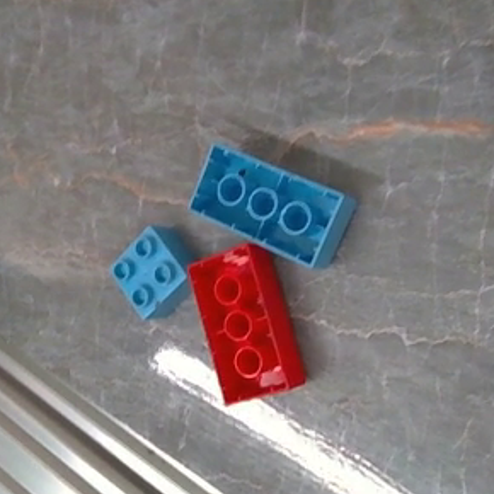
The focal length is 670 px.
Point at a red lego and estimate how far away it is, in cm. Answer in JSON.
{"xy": [237, 288], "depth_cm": 29.2}
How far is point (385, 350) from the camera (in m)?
0.275
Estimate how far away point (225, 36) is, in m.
0.306
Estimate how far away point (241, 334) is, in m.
0.288
